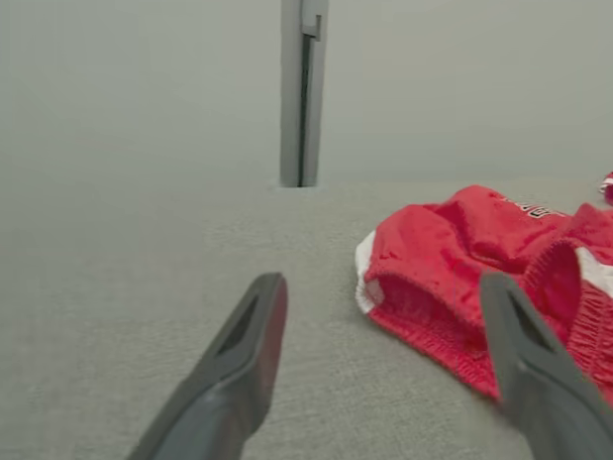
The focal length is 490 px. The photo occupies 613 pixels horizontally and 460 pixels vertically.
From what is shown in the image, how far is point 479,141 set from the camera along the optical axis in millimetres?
876

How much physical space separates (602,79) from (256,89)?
2.131ft

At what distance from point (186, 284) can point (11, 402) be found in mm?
114

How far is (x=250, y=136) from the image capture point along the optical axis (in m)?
0.807

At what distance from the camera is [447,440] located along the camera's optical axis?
0.221 meters

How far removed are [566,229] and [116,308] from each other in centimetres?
28.2

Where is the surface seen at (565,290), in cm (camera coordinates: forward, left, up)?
(25.3, -14.5, -3.4)

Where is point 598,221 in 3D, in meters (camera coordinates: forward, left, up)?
(0.278, -0.181, 0.006)

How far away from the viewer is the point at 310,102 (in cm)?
79.4

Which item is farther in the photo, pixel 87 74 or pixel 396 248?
pixel 87 74

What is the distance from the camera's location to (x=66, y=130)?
749mm

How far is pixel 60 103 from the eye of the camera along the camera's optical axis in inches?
28.73

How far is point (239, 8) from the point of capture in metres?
0.719

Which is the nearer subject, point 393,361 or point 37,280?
point 393,361

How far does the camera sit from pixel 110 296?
1.044 ft

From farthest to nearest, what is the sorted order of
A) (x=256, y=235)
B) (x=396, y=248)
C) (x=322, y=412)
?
(x=256, y=235) → (x=396, y=248) → (x=322, y=412)

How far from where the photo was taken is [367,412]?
0.771ft

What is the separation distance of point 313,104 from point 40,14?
1.214 feet

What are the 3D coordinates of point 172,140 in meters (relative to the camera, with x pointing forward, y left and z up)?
(0.785, 0.197, 0.135)

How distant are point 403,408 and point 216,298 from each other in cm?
13.7

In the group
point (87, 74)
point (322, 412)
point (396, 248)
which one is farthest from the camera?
point (87, 74)

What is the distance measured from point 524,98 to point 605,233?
0.664 meters
